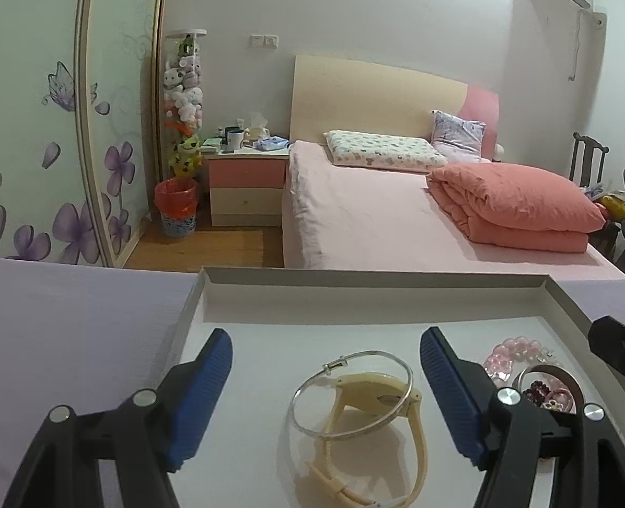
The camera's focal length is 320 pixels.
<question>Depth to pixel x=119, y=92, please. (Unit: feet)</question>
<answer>4.0ft.</answer>
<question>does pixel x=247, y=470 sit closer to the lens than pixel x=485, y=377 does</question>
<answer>No.</answer>
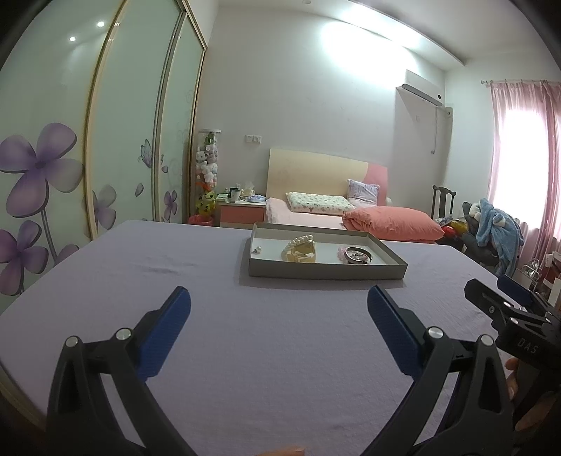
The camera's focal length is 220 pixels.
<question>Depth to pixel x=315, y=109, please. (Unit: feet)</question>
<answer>7.0ft.</answer>
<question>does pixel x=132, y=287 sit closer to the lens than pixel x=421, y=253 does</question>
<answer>Yes.</answer>
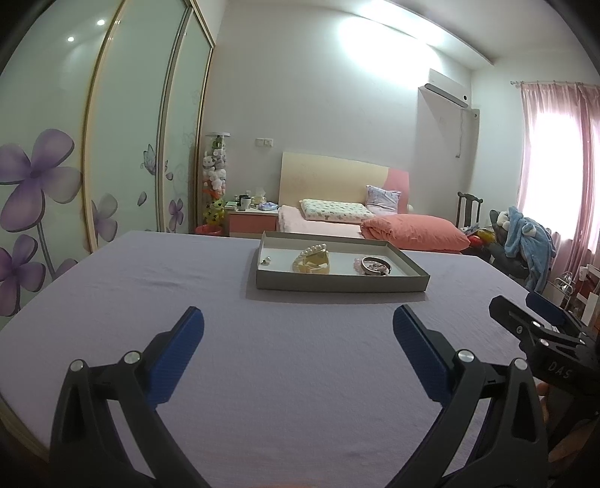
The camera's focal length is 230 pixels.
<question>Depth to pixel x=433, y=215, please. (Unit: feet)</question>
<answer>8.6ft.</answer>
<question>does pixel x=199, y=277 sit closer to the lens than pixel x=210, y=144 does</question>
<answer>Yes.</answer>
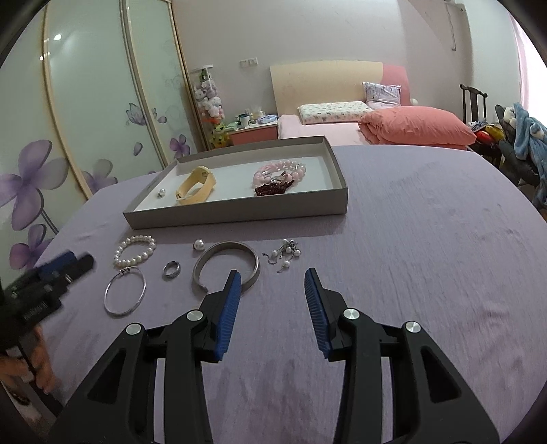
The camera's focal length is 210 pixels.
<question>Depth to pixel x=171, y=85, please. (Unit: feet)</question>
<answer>4.8ft.</answer>
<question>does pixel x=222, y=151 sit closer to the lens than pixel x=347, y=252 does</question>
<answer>No.</answer>
